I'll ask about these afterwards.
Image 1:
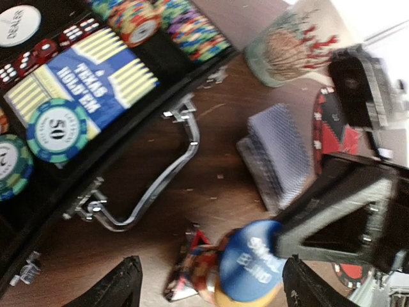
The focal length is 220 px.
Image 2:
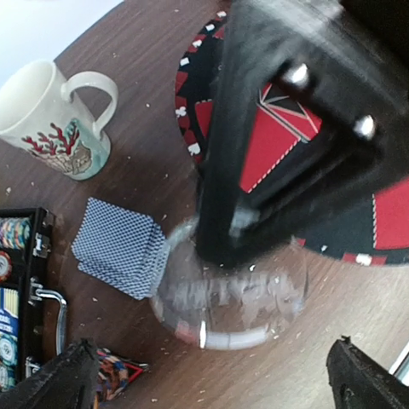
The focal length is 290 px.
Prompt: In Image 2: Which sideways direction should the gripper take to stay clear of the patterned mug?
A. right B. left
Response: A.

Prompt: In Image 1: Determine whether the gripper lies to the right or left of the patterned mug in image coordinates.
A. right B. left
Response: B.

